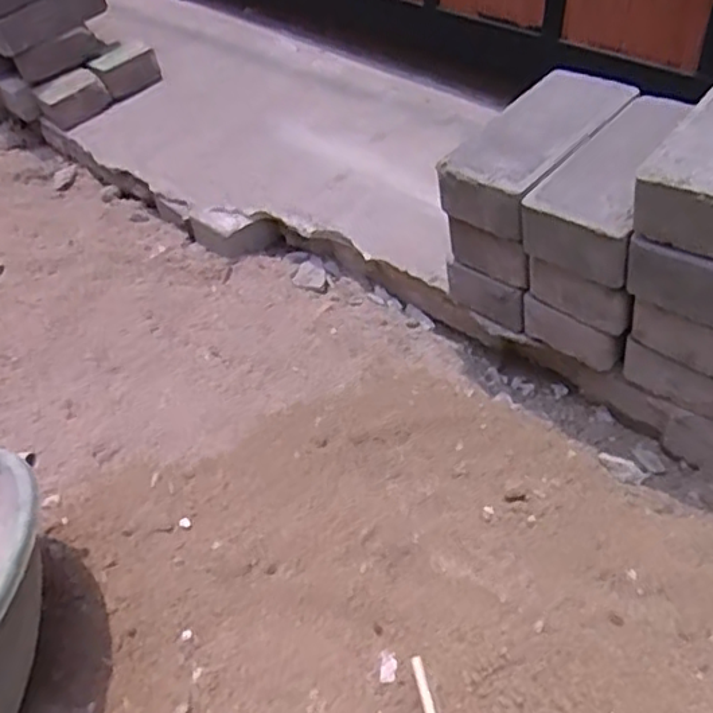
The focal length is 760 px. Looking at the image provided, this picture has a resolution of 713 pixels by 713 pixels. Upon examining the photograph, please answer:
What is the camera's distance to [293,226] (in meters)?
1.05

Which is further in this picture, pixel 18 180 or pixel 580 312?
pixel 18 180

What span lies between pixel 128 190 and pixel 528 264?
0.74 m

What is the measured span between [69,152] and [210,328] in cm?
53.9

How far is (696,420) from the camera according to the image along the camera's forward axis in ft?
2.36

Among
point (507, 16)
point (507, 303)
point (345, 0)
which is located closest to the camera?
point (507, 303)

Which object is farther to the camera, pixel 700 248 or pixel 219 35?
pixel 219 35

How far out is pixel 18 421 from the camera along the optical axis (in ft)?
2.86

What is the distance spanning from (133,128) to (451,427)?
31.53 inches

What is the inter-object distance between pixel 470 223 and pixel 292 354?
0.951 feet

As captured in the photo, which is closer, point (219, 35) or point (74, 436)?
point (74, 436)

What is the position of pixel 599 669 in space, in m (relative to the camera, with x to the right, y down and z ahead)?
(0.196, 0.252, 0.616)

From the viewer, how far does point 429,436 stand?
815mm

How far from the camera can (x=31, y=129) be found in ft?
4.52

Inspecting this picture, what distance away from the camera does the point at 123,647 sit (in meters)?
0.67

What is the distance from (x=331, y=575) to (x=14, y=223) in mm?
785

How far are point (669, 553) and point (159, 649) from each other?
0.46 meters

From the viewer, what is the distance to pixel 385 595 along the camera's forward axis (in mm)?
684

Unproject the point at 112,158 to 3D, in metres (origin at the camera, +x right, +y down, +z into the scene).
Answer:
(-0.398, -0.324, 1.246)

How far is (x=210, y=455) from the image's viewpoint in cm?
82.6

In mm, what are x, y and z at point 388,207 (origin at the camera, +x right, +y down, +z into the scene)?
(41, -192, 984)

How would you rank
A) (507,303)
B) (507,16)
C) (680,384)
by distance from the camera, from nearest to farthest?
(680,384) < (507,303) < (507,16)

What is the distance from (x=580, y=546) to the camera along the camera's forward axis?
69.7cm
